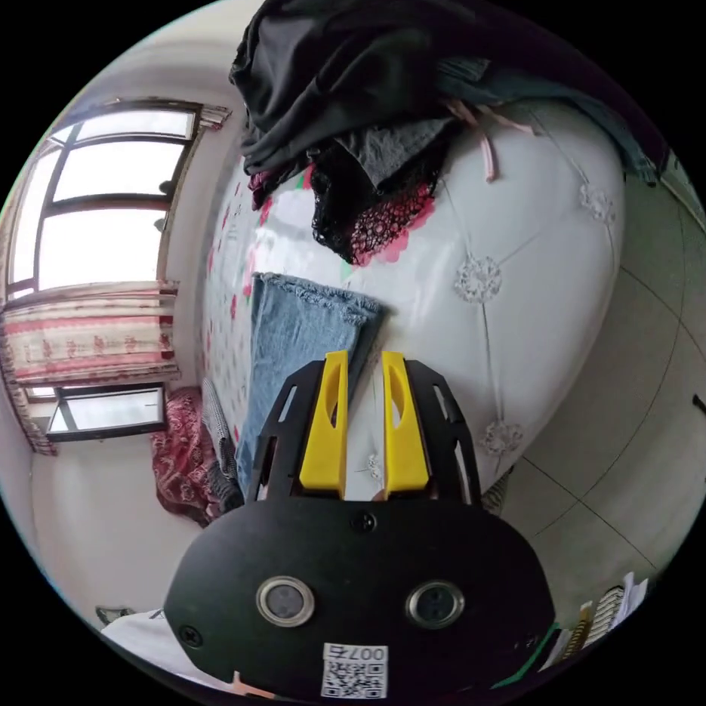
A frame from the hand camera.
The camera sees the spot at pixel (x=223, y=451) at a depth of 834 millimetres.
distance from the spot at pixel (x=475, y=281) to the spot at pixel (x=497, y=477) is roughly 153 millimetres
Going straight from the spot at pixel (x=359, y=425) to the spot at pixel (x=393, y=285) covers 153 millimetres.
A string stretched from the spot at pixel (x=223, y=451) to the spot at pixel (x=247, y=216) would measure 995 millimetres.
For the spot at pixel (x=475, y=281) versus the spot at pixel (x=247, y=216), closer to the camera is the spot at pixel (x=475, y=281).
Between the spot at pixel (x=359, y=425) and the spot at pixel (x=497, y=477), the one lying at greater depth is the spot at pixel (x=359, y=425).
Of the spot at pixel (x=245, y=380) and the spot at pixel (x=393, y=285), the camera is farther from the spot at pixel (x=245, y=380).
